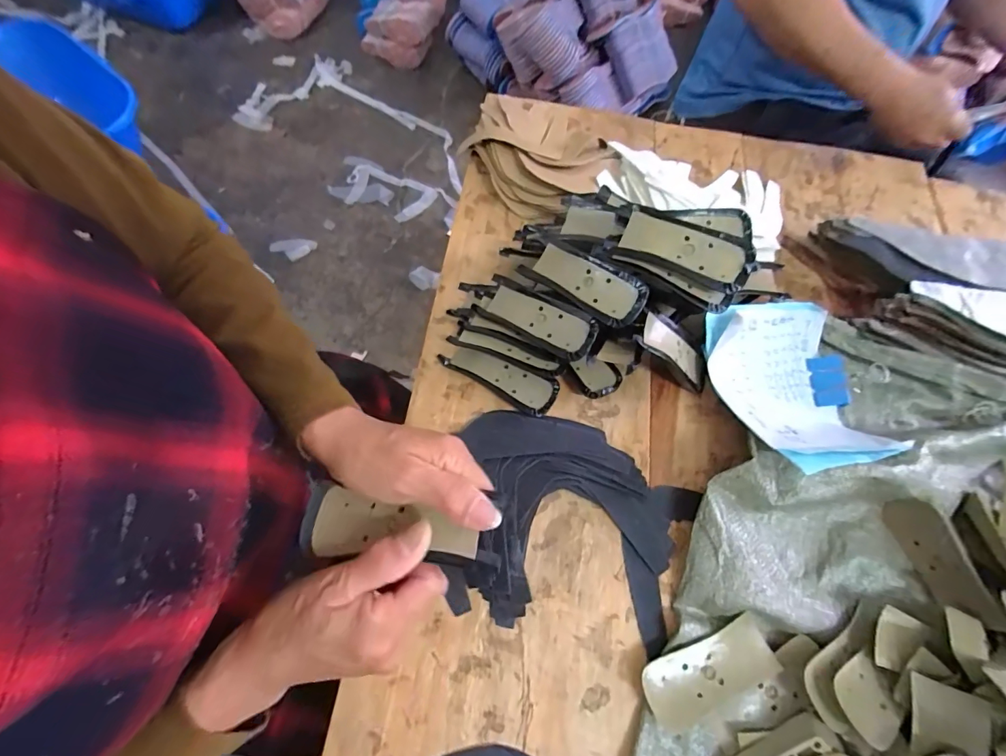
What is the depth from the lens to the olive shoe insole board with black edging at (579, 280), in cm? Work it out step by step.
Edges: (541, 253), (640, 312)
True size across the line of sight ≈ 10.3 cm
Size in pixels = √((640 − 541)² + (312 − 253)²) = 115 px
Focal length ≈ 420 px
Depth = focal length × true size ÷ size in pixels = 420 × 10.3 ÷ 115 = 37.6 cm
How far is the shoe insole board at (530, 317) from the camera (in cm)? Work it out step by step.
Edges: (491, 295), (591, 347)
True size across the line of sight ≈ 10.4 cm
Size in pixels = √((591 − 491)² + (347 − 295)²) = 113 px
Depth = focal length × true size ÷ size in pixels = 420 × 10.4 ÷ 113 = 38.7 cm
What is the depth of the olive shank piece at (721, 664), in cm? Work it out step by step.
Edges: (648, 705), (766, 641)
True size across the line of sight ≈ 10.5 cm
Size in pixels = √((766 − 648)² + (705 − 641)²) = 134 px
Depth = focal length × true size ÷ size in pixels = 420 × 10.5 ÷ 134 = 32.9 cm
